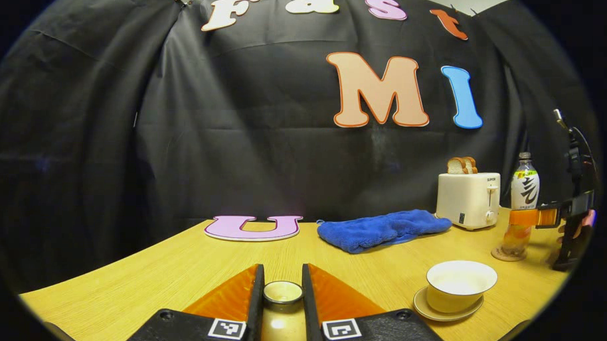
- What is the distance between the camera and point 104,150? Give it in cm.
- Around 50.2 centimetres.
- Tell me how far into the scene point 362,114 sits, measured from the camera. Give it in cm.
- Around 70.0 centimetres.
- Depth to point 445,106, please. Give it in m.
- Around 0.689 metres.
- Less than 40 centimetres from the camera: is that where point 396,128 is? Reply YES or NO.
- NO.
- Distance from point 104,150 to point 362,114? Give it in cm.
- Around 94.1 centimetres.
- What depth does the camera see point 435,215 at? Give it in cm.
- Around 66.9 centimetres.
